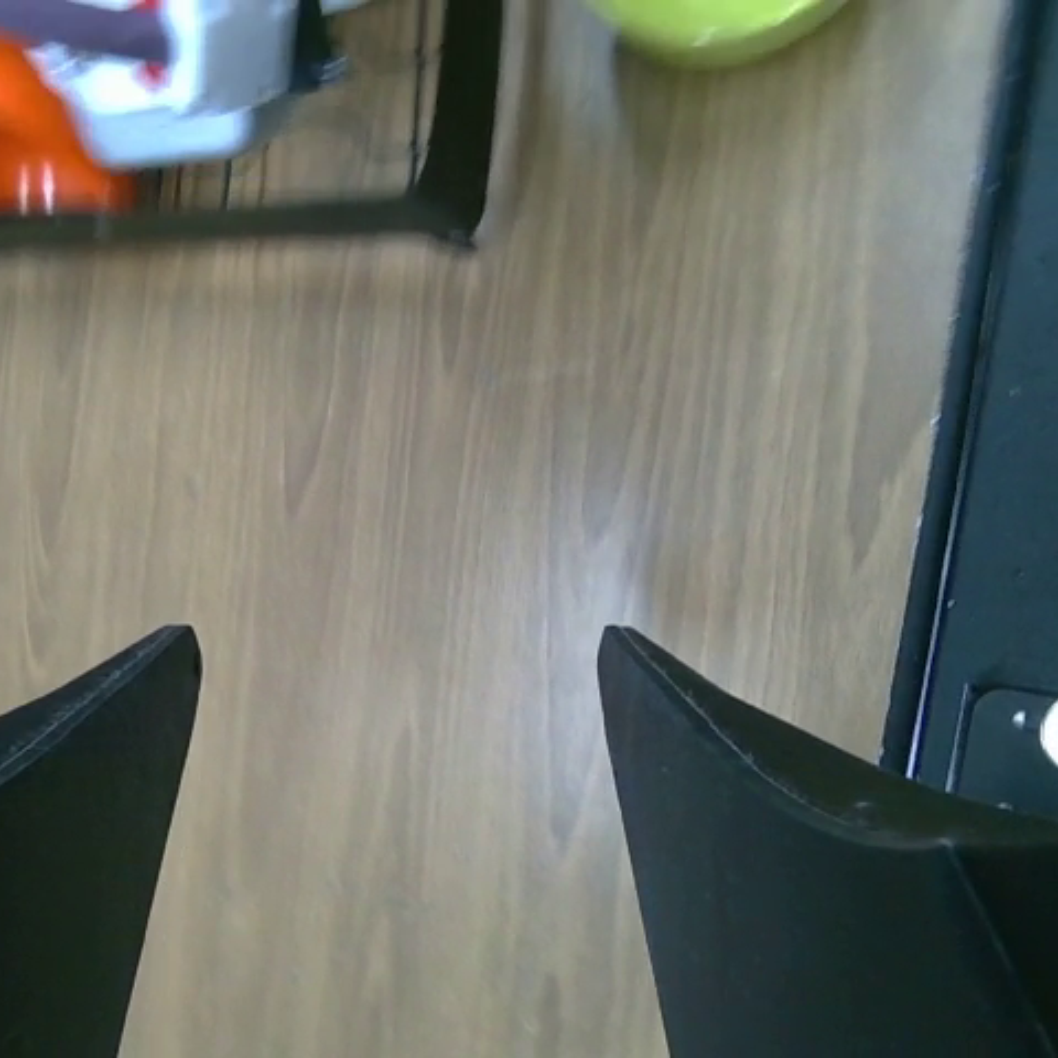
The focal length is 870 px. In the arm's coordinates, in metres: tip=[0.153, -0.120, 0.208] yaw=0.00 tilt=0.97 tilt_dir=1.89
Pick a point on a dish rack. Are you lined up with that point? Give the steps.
Dish rack: at (380, 153)
Where the gripper would land if lowered vertically: (633, 600)
Gap right in the image ≈ -0.103 m
Gap up in the image ≈ 0.188 m
Image right, in the arm's axes = (cos(yaw), sin(yaw)) = (cos(0.00), sin(0.00)) = (1.000, 0.000)
Image up, in the arm's axes = (-sin(yaw), cos(yaw)) = (0.000, 1.000)
Move = gap right × image right + gap up × image up = -0.103 × (1.000, 0.000) + 0.188 × (0.000, 1.000) = (-0.103, 0.188) m
Target = tip + move = (0.153, -0.120) + (-0.103, 0.188) = (0.050, 0.068) m
Length of the move = √((-0.103)² + 0.188²) = 0.214 m
Lined up (within 0.02 m)? 0.214 ≥ 0.02, so no
